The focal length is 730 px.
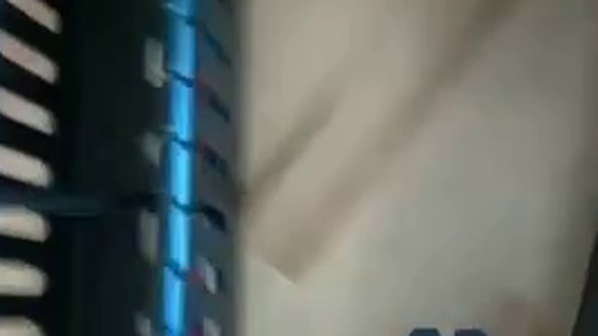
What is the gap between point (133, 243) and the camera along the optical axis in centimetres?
20.5

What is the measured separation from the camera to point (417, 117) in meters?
0.20

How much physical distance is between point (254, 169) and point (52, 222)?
5.8cm

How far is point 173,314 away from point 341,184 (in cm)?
6.0

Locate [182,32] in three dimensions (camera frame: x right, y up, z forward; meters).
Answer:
(-0.026, 0.031, 0.175)

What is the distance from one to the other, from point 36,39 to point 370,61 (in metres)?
0.09

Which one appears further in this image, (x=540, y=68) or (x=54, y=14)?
(x=54, y=14)

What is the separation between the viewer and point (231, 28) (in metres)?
0.20

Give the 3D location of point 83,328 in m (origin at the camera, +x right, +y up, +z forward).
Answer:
(-0.058, -0.044, 0.204)

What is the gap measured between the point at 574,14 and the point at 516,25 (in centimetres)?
1.6

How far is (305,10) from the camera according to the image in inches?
8.27

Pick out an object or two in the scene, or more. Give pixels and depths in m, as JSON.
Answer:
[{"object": "slotted bar", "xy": [95, 173], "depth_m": 0.213}]

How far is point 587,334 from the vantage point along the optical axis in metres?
0.17

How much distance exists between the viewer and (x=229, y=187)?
193mm

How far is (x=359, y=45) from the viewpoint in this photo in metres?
0.20

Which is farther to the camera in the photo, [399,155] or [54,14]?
[54,14]

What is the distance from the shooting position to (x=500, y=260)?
0.18m
